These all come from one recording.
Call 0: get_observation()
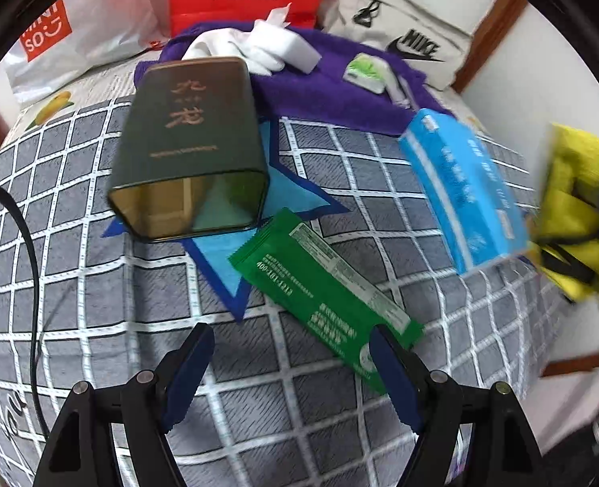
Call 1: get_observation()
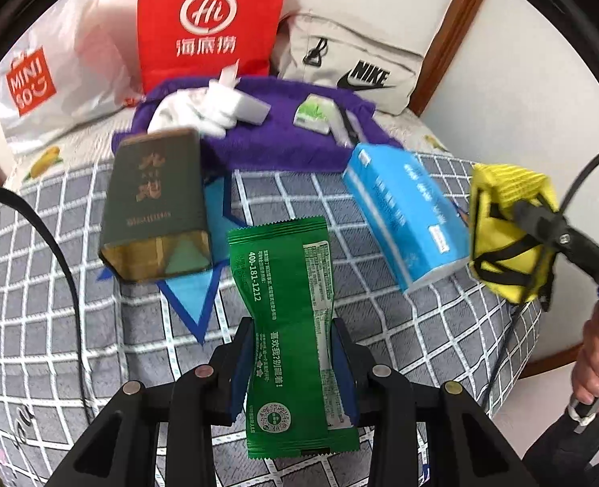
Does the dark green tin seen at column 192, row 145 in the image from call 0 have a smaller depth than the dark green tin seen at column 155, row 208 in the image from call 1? Yes
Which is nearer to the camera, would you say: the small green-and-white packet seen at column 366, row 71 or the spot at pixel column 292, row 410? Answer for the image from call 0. spot at pixel column 292, row 410
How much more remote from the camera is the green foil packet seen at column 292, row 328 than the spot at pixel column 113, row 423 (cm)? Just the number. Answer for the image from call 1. 7.2
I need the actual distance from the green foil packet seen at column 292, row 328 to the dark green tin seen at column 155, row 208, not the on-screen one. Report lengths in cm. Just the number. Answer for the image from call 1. 11.2
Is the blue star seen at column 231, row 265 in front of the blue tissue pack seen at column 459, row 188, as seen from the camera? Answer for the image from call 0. Yes
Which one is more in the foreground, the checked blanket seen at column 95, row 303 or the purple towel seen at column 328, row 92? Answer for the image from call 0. checked blanket
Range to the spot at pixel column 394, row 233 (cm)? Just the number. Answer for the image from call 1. 22.0
